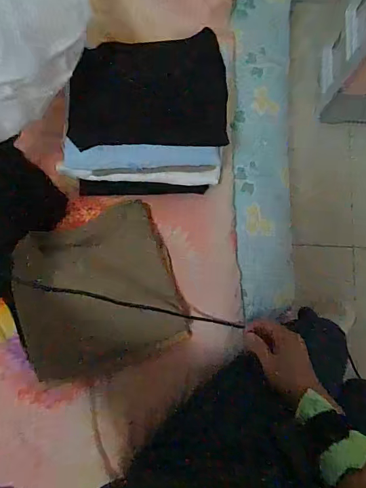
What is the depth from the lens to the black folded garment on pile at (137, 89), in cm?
55.5
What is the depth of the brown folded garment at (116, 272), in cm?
59.0
